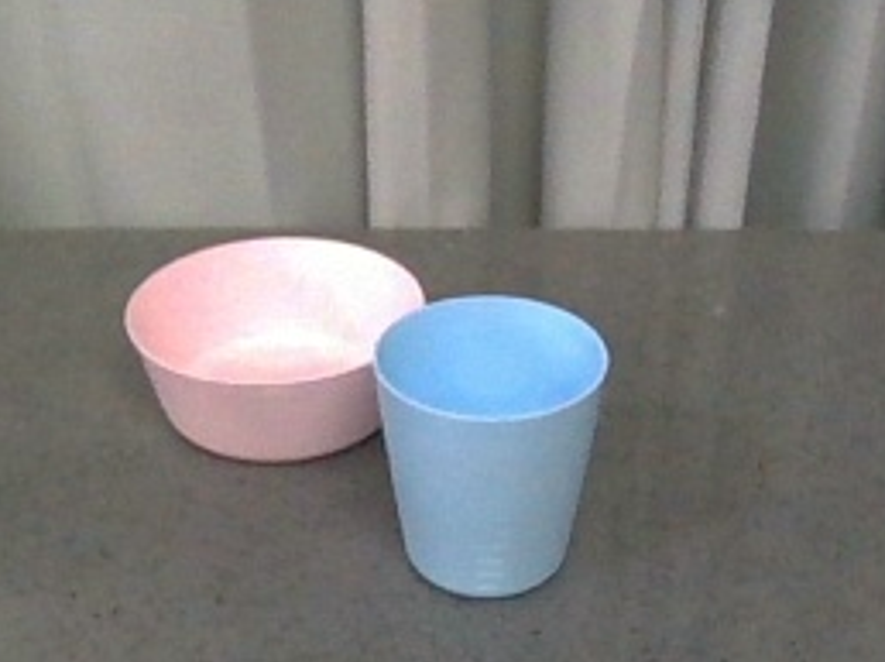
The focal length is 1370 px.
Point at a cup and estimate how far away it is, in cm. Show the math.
Position in the image: (488, 379)
Endpoints: (492, 296), (492, 595)
Apparent size = 595 - 296 = 299 px
Actual size ~ 10.3 cm
Depth = focal length * actual size / apparent size = 1370 * 10.3 / 299 = 47.2 cm
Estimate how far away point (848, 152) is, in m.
0.709
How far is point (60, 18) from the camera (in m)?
0.672
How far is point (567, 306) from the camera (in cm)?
65.1
